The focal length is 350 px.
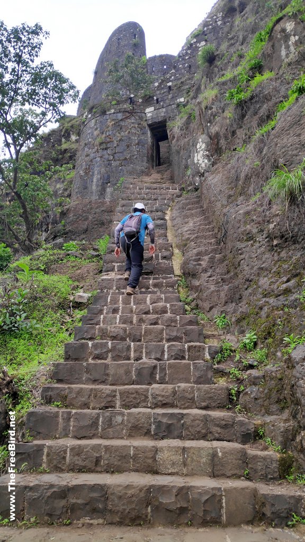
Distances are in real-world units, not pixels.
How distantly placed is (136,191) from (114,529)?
807cm

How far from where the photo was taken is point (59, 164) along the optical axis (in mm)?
16438

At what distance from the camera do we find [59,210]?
1102 centimetres

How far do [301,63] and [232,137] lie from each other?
1762 millimetres

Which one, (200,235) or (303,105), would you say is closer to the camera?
(303,105)

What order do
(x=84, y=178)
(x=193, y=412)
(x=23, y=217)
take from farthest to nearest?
1. (x=84, y=178)
2. (x=23, y=217)
3. (x=193, y=412)

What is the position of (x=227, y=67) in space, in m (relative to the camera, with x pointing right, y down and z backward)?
(2.16, -5.83, -9.91)

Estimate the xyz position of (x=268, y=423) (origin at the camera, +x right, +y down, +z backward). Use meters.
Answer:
(1.00, 1.31, -2.99)

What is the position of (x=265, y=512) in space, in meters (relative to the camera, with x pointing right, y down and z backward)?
(0.80, 1.72, -2.46)

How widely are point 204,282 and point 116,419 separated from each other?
2.60 metres

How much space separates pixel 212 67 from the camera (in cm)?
1073

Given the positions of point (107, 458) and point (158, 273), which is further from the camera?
point (158, 273)

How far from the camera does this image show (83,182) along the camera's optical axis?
12086 millimetres

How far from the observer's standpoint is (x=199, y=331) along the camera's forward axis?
13.6ft

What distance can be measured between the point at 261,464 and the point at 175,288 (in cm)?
295

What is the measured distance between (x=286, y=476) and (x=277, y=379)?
0.78m

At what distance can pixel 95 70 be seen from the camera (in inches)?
997

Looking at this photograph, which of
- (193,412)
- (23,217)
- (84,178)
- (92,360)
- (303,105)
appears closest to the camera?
(193,412)

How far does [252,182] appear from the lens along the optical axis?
5402mm

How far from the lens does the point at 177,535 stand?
2332 millimetres

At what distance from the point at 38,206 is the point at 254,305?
8.20 metres

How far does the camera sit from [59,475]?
277 cm

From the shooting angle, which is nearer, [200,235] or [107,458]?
[107,458]
